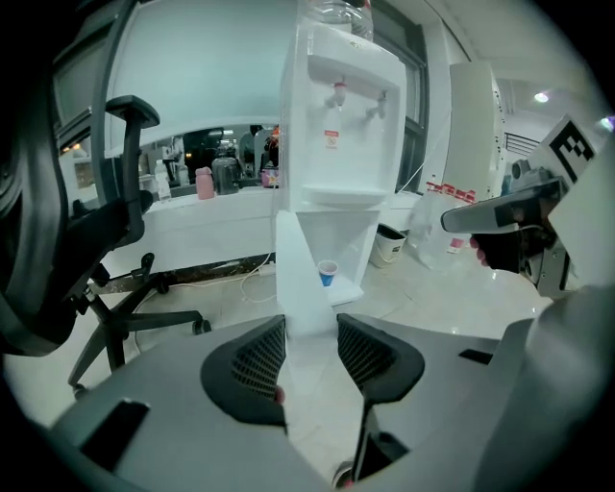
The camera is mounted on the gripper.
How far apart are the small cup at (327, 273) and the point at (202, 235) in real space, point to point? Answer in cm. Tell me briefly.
The estimated distance from the point at (202, 235) to the small cup at (327, 273) is 53.5 cm.
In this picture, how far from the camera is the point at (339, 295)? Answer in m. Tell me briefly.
The point at (339, 295) lies at roughly 0.526 m from the camera.
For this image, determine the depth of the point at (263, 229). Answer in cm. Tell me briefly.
The depth of the point at (263, 229) is 63.2 cm.
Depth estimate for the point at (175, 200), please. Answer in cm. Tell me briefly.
The point at (175, 200) is at a depth of 55.6 cm.
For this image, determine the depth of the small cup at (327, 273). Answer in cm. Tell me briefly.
The z-distance from the camera to the small cup at (327, 273) is 50.8 cm.
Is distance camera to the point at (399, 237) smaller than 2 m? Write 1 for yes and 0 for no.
1
